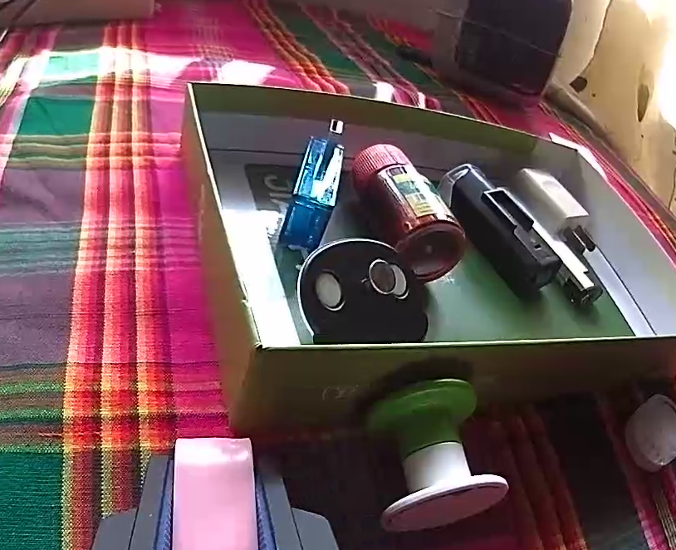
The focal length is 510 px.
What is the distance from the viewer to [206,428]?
131mm

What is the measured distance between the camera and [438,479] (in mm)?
116

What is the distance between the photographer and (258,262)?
18.2 cm

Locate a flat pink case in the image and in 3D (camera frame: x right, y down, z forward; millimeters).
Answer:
[213, 549], at (-24, 56, 92)

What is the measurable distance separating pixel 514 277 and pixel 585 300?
0.047 metres

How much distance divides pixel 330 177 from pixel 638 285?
7.60 inches

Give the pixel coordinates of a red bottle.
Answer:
(409,208)

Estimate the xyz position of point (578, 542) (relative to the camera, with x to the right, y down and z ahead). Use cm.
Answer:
(8.8, 8.4, 14.3)

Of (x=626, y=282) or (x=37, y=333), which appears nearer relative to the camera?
(x=37, y=333)

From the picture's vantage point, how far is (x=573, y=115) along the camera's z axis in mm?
532

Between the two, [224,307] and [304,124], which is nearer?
[224,307]

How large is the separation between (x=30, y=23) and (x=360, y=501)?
0.413 m

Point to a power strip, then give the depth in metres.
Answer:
(10,5), 0.307 metres

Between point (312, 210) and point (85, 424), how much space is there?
0.107m

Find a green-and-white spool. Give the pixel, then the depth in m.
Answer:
[433,440], 0.125 m

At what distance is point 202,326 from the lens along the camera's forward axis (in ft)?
0.511

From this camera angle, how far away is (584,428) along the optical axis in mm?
180

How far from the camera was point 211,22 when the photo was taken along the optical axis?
15.47 inches

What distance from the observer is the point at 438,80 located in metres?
0.433

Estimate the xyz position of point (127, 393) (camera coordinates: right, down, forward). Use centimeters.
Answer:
(-5.8, 3.3, 13.0)

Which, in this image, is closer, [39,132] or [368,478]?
[368,478]

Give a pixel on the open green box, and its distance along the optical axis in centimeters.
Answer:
[458,369], 13.9 centimeters
